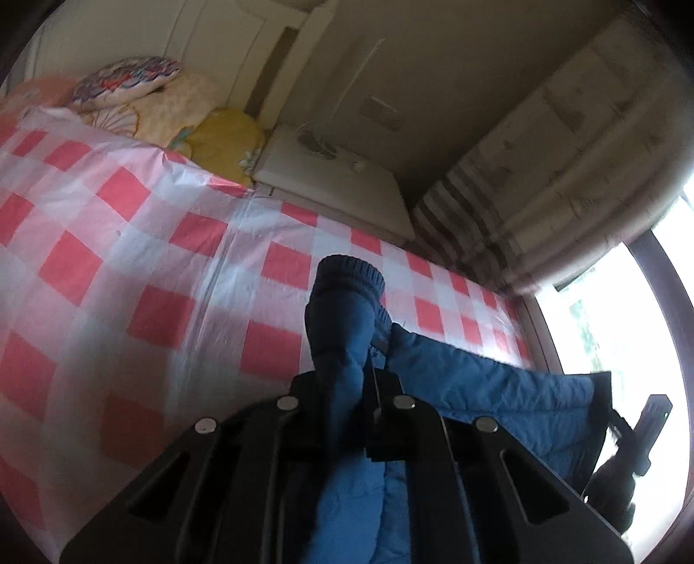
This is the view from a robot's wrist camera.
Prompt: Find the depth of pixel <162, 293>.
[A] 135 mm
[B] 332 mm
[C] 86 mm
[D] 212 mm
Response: [D]

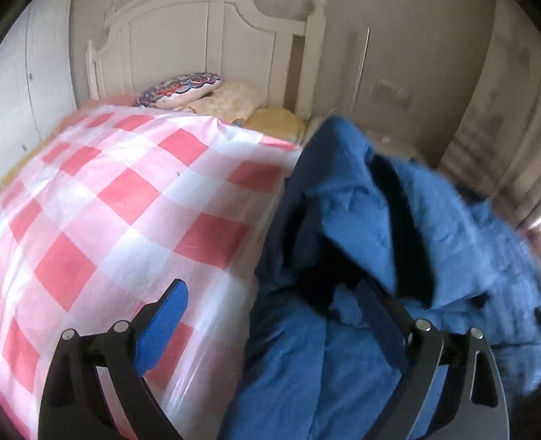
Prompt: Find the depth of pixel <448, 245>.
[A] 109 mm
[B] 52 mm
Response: [A]

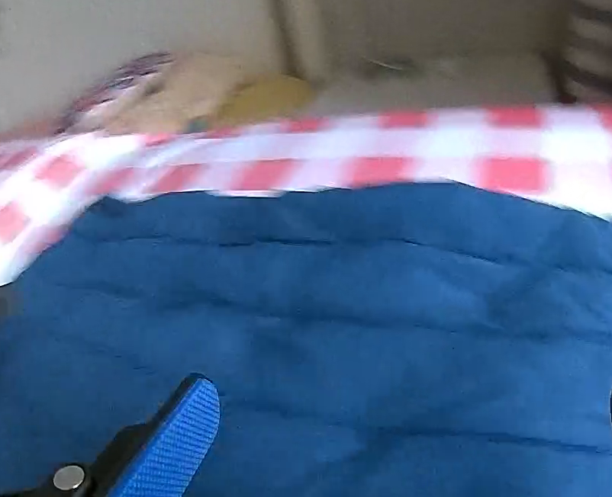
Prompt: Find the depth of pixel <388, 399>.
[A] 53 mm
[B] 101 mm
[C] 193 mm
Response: [C]

